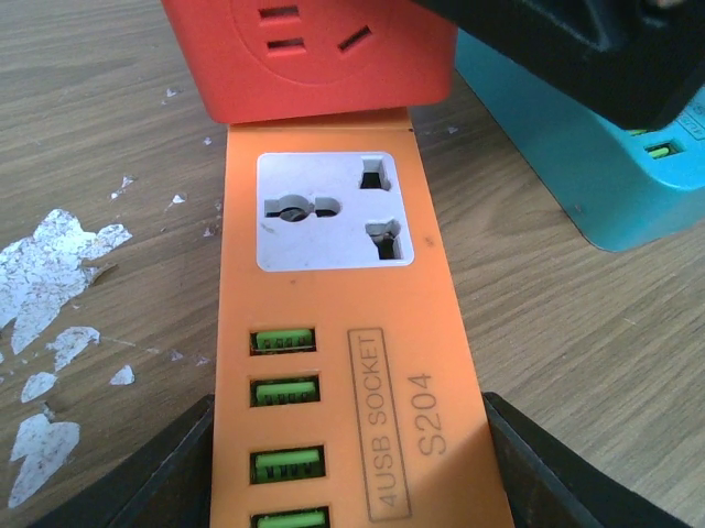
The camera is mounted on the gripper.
Question: Work out how far the spot at pixel (x=294, y=504) is from the camera's viewpoint. Give it in inches. No need to be exact.
Answer: 3 inches

Question: distance camera the spot at pixel (x=633, y=413)
Give it in inches. No need to be exact.
Answer: 4 inches

Question: What's the camera depth reading for the spot at pixel (x=22, y=336)? Give it in inches. No need to be exact.
Answer: 4 inches

Question: So how far is the spot at pixel (x=486, y=509) from the spot at pixel (x=480, y=363)? Give it in inches. No need to be exact.
Answer: 2 inches

